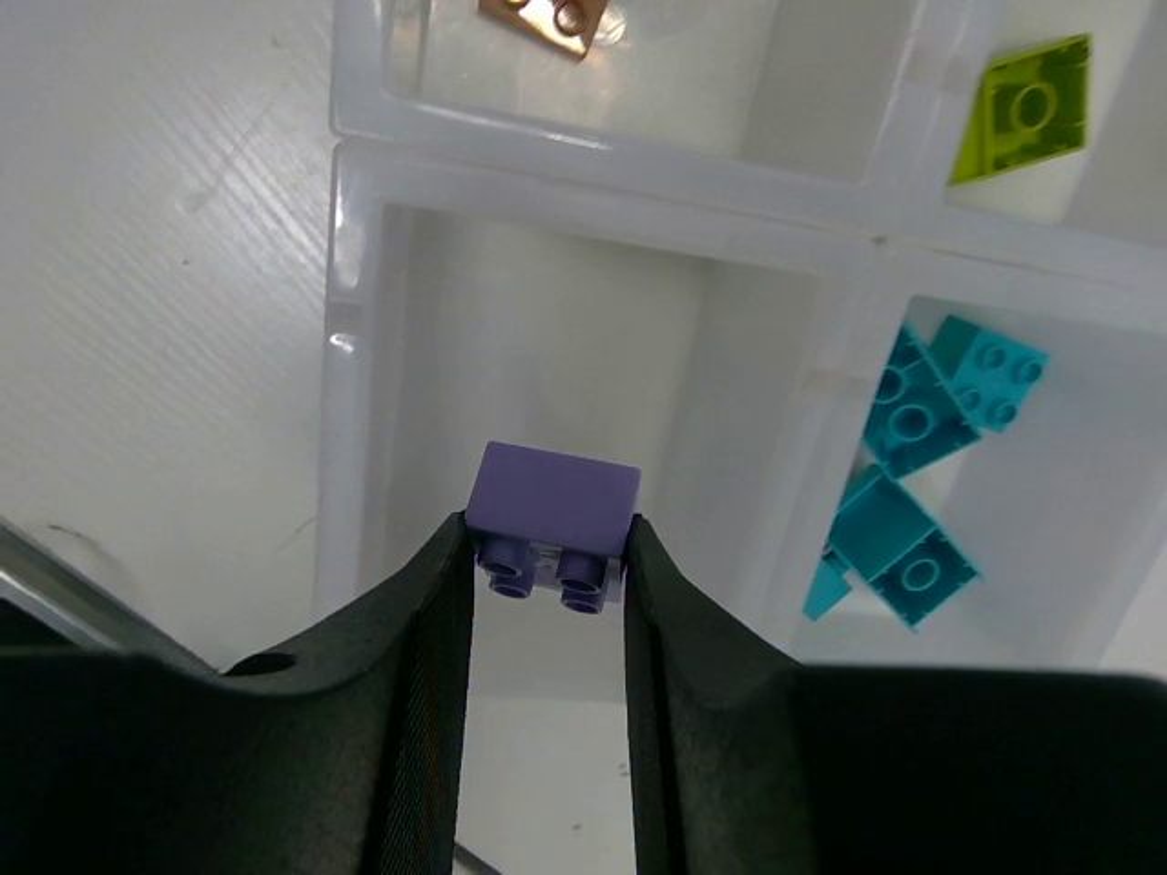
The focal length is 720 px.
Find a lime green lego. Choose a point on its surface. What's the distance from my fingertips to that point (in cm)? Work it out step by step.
Where the fingertips would meet: at (552, 527), depth ≈ 14.9 cm
Lime green lego: at (1027, 119), depth ≈ 21.4 cm
Ahead = object depth - fingertip depth = 21.4 - 14.9 = 6.5 cm
Right of the fingertips ≈ 14.1 cm
Down from the fingertips ≈ -11.5 cm
Total distance = √(ahead² + right² + down²) = √(6.5² + 14.1² + (-11.5)²) = 19.3 cm
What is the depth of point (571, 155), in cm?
15.0
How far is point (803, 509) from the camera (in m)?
0.190
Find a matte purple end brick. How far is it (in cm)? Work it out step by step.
Position in the image: (553, 505)
Opposite edges: (468, 509), (625, 543)
Span in pixels = √((625 - 468)² + (543 - 509)²) = 161 px
Real span ≈ 3.1 cm
Depth = focal length × real span / span in pixels = 720 × 3.1 / 161 = 13.9 cm
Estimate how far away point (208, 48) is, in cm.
19.7
